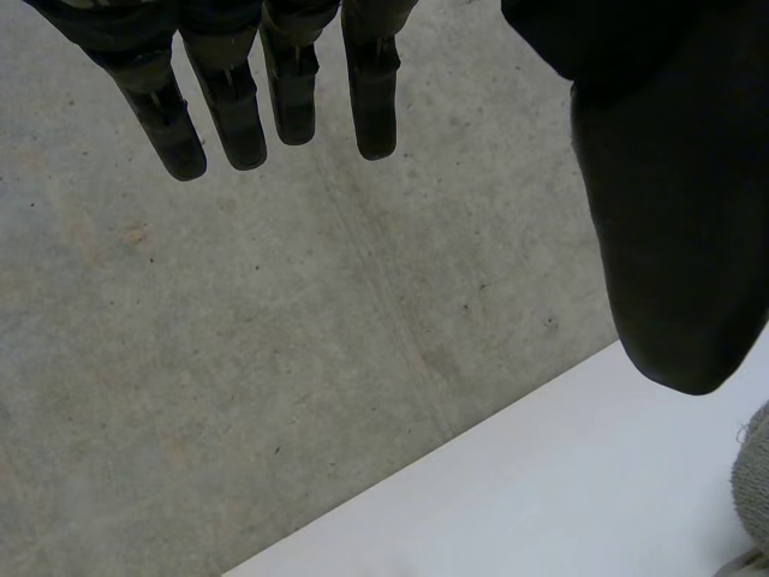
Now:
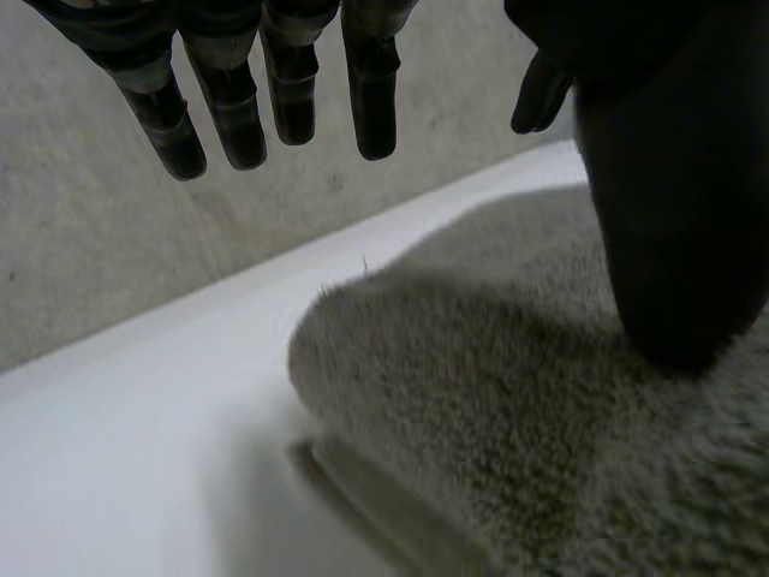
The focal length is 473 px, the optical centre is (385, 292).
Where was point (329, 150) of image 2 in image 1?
[543, 294]
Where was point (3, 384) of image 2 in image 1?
[277, 561]
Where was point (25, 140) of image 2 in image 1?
[290, 324]
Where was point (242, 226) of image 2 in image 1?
[468, 380]
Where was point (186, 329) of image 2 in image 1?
[453, 508]
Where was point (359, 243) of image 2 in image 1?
[602, 394]
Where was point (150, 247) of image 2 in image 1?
[389, 410]
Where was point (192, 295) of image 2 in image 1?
[428, 455]
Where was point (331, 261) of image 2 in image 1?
[581, 419]
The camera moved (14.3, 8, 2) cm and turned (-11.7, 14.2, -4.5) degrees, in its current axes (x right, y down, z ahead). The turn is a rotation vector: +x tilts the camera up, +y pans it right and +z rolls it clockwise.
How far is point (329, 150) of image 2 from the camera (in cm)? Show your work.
In image 1: (543, 294)
Lens distortion: small
Corrected for the turn = (543, 294) rotated by (11.7, -14.2, 4.5) degrees = (425, 206)
Parallax in x = 425 − 329 = 96 px
Pixels from centre = 425 − 385 = 40 px
Depth = (focal length × move right − pixels from centre × move ahead) ÷ parallax = (473 × 14.3 − 40 × 2) ÷ 96 = (6763.9 − 80) ÷ 96 = 6683.9 ÷ 96 = 69.6 cm
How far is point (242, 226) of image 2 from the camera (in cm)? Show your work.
In image 1: (468, 380)
Lens distortion: small
Corrected for the turn = (468, 380) rotated by (11.7, -14.2, 4.5) degrees = (346, 283)
Parallax in x = 346 − 242 = 104 px
Pixels from centre = 346 − 385 = -39 px
Depth = (focal length × move right − pixels from centre × move ahead) ÷ parallax = (473 × 14.3 − (-39) × 2) ÷ 104 = (6763.9 − (-78)) ÷ 104 = 6841.9 ÷ 104 = 65.8 cm
